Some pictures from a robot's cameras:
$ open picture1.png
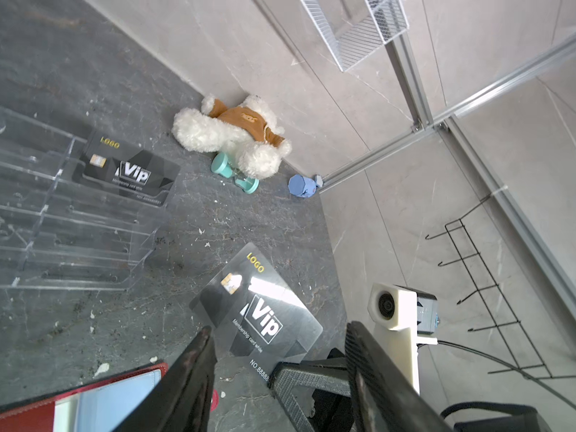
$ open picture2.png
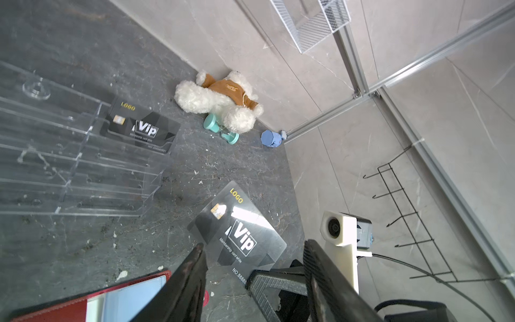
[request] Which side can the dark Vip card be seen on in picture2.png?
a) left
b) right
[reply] a) left
